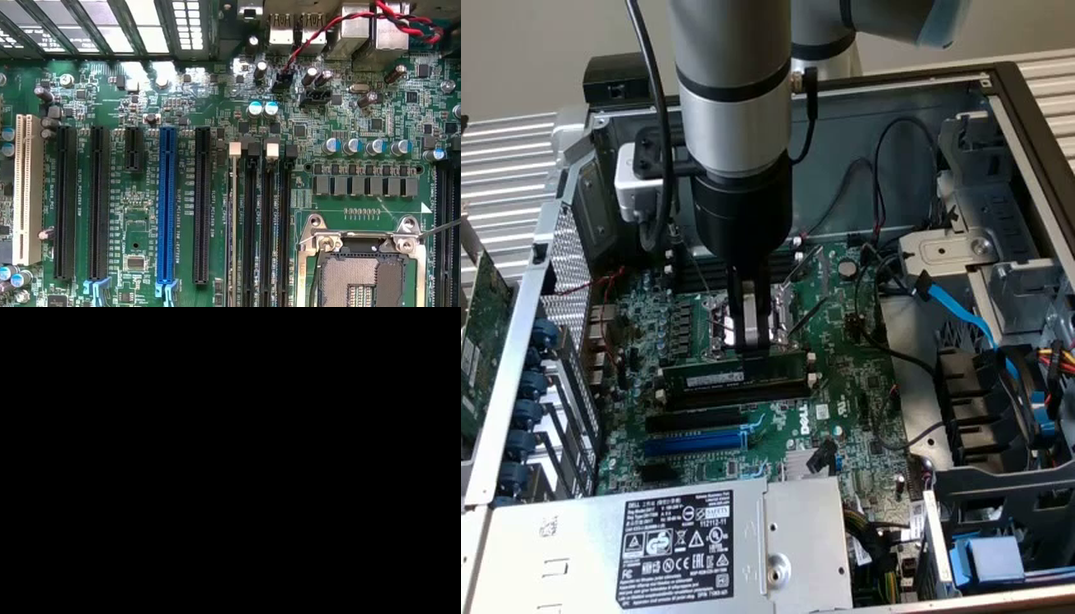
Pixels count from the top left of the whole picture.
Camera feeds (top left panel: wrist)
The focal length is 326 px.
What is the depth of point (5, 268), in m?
0.189
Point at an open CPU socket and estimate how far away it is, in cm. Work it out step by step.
Pixel: (361, 302)
Endpoints: (296, 293), (425, 296)
Size in the image = √((425 - 296)² + (296 - 293)²) = 129 px
Physical size ≈ 7.7 cm
Depth = focal length · physical size / size in the image = 326 · 7.7 / 129 = 19.5 cm
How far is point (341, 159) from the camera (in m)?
0.194
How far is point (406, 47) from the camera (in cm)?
16.4
